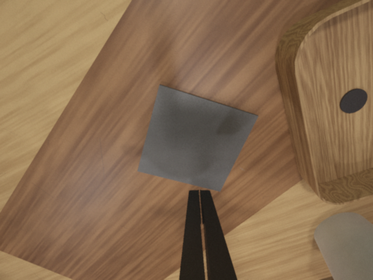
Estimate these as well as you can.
the cup at [346, 246] left or right of hand: right
Tool tip up/down in camera frame to the cup at [346, 246]: down
forward distance from the fingertips along the tool axis to the cup at [346, 246]: 0.6 centimetres
